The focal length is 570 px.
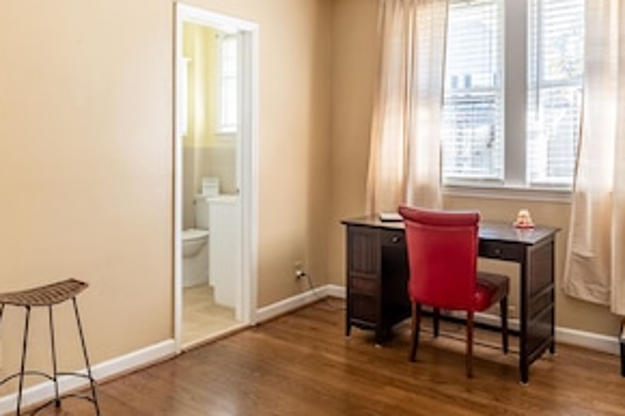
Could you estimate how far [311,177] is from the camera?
478cm

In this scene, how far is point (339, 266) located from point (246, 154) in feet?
4.66

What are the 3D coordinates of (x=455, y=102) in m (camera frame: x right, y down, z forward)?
(1.07, -0.81, 4.23)

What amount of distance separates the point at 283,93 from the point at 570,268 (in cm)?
238

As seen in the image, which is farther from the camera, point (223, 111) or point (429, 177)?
point (223, 111)

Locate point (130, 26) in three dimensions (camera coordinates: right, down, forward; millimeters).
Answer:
(-1066, -1066, 3173)

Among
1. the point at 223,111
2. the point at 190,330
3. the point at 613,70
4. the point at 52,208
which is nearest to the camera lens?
the point at 52,208

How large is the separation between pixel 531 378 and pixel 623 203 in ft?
3.90

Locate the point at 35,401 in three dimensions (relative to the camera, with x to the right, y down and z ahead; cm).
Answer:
(-140, 96, 291)

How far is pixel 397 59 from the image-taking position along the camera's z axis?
4339 millimetres

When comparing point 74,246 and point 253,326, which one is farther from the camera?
point 253,326

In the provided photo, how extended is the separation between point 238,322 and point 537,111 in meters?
2.62

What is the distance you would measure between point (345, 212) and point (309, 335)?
4.16 feet

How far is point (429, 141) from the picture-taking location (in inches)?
168

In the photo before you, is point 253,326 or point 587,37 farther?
point 253,326

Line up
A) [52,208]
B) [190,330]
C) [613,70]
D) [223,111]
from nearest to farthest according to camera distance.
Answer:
[52,208], [613,70], [190,330], [223,111]

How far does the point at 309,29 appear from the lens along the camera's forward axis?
4.60m

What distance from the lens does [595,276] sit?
3700 millimetres

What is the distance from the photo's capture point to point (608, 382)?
10.9ft

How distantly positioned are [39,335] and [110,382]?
510 millimetres

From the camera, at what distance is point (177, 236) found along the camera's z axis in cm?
360

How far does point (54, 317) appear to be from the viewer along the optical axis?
297 centimetres

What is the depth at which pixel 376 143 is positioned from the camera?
449 cm
